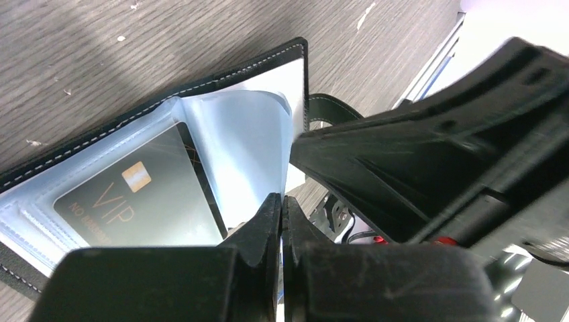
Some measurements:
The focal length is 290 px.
For pixel (27, 176) and pixel (431, 188), which is farther from the camera?
Pixel (431, 188)

How much farther from the viewer is pixel (387, 149) than pixel (274, 233)?
4.6 centimetres

If I'm looking through this camera, how far away is pixel (415, 114)?
14.1 centimetres

camera to pixel (478, 187) distance pls
11.7 centimetres

Give me the range from the camera to pixel (381, 79).
30.1 centimetres

Distance, pixel (381, 79) to pixel (274, 233)?
25.8 centimetres

